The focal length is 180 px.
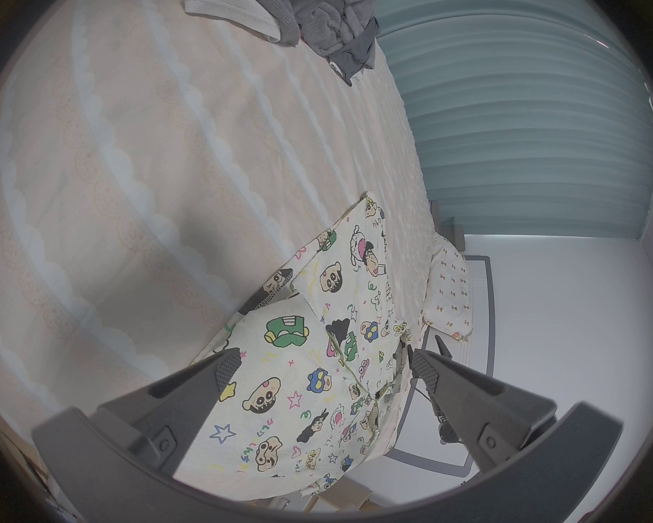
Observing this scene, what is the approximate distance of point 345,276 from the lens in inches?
10.44

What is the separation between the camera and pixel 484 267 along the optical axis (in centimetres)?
114.9

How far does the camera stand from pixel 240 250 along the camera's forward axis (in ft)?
0.488

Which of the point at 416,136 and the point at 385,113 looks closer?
the point at 385,113

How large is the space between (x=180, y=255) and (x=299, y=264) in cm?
11.8

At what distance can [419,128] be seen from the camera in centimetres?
101.4

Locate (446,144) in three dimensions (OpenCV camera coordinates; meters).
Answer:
(0.835, -0.815, 1.010)

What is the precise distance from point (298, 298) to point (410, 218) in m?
0.601

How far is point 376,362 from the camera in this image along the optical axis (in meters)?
0.383

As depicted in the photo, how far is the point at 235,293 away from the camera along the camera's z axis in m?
0.144

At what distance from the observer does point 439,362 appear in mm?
68

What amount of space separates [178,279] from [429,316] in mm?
1064

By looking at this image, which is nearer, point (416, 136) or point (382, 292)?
point (382, 292)

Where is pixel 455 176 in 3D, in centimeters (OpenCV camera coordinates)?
(98.1, -64.4, 115.0)

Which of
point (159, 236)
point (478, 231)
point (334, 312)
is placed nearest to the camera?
point (159, 236)

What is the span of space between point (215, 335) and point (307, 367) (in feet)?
0.435

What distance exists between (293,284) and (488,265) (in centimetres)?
160.6

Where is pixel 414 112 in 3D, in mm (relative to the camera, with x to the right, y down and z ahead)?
(587, -991, 945)

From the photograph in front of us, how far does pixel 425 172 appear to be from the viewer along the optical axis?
124.7cm

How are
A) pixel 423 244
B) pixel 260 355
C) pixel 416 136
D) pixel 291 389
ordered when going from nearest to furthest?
pixel 260 355 < pixel 291 389 < pixel 423 244 < pixel 416 136

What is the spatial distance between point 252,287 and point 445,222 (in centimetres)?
188.8

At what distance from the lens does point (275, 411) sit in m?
0.170
